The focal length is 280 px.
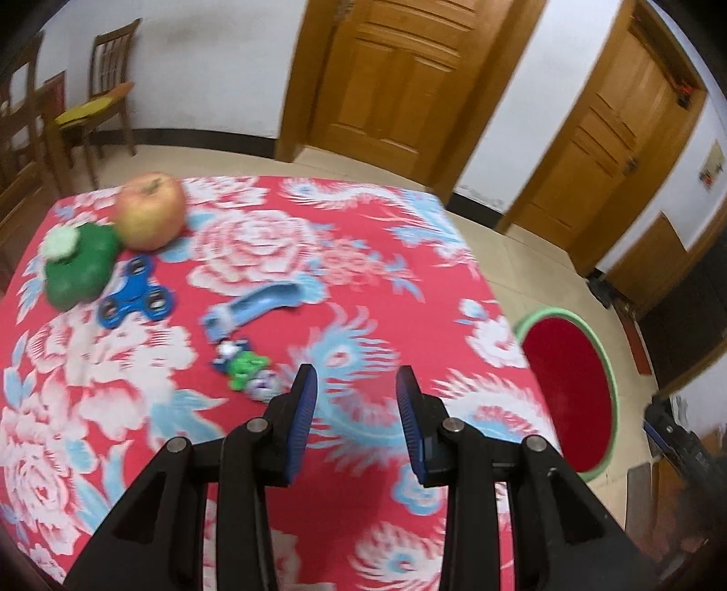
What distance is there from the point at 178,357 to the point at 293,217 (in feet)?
0.567

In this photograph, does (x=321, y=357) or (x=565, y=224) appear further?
(x=565, y=224)

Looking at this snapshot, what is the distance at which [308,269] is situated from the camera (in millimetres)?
232

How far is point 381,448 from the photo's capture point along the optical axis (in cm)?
15.9

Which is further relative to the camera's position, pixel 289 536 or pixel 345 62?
pixel 345 62

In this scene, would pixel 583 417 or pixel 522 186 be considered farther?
pixel 522 186

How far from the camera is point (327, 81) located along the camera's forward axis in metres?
1.193

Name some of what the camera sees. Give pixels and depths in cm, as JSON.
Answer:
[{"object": "floral tablecloth", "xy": [363, 255], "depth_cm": 25.9}]

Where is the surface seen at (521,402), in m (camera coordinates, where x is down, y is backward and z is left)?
(0.089, -0.204, -0.141)

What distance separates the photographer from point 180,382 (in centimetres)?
14.9

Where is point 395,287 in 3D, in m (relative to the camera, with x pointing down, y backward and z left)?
(-0.012, -0.245, -0.031)

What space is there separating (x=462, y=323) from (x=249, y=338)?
17.9 cm

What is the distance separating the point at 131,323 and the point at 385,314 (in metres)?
0.203

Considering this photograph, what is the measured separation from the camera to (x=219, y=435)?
138 mm

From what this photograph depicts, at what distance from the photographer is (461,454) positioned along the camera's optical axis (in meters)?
0.064

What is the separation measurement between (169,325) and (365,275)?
167 millimetres

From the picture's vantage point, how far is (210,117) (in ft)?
3.725

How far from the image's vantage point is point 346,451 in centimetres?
15.4
